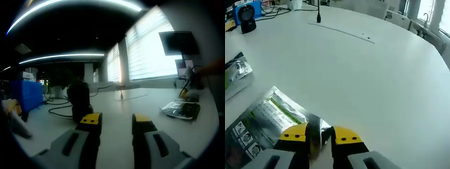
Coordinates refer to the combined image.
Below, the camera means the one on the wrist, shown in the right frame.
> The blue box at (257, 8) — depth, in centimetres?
about 46.0 cm
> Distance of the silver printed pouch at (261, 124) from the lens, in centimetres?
about 10.5 cm
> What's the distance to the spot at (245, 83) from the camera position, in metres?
about 0.142 m
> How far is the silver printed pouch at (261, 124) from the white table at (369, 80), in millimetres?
about 191 mm
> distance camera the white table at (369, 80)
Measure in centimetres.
about 19.7 cm
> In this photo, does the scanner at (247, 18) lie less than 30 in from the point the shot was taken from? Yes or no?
yes
